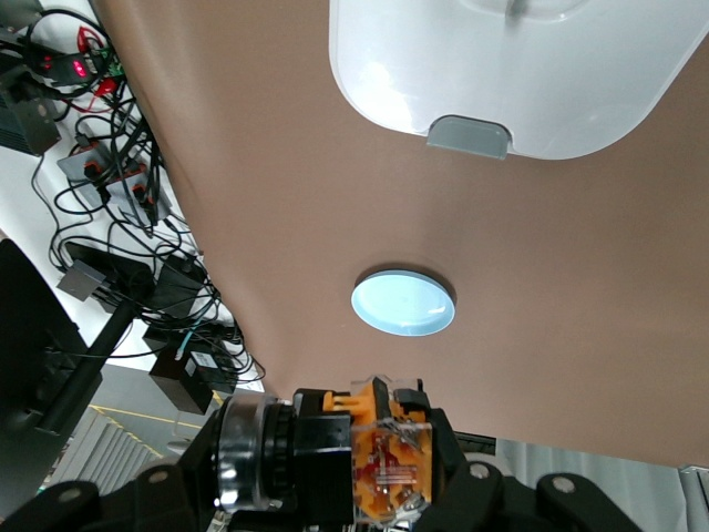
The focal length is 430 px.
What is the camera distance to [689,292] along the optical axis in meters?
0.625

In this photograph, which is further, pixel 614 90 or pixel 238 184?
pixel 238 184

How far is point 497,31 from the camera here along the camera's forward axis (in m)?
0.277

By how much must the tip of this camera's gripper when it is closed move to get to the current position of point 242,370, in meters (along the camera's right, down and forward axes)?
(-0.283, 0.203, 0.929)

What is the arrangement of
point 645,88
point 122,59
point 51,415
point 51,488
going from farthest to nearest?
point 51,415 → point 122,59 → point 645,88 → point 51,488

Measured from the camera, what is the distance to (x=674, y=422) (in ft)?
3.013

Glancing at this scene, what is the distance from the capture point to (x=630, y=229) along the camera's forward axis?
56.2cm

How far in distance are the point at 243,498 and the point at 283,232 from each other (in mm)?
595

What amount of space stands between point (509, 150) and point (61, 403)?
87.9 cm

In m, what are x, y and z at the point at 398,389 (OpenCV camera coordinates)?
(0.014, 0.040, 0.142)

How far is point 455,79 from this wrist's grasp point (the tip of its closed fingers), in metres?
0.254

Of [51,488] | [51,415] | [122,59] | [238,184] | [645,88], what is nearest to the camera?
[51,488]

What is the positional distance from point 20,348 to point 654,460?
141.9cm

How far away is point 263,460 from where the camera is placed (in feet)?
0.414

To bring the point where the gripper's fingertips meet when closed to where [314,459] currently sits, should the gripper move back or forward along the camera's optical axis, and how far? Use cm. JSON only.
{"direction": "back", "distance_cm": 4.0}

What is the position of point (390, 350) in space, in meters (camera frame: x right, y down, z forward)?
(0.072, 0.178, 0.921)

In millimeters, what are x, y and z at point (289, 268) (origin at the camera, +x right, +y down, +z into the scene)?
(-121, 2, 770)

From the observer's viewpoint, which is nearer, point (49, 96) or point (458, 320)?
point (49, 96)

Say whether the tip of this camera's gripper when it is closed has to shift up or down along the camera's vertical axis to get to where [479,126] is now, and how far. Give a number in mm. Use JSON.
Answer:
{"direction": "up", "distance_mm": 168}

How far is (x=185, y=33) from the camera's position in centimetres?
47.8

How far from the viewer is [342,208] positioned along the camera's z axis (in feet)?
2.089

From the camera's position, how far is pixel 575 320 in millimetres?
724

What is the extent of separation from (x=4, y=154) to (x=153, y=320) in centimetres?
42.3

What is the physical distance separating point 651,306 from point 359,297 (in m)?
0.470

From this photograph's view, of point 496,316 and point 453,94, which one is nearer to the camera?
point 453,94

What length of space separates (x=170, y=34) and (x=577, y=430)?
3.754 feet

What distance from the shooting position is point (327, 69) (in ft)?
1.574
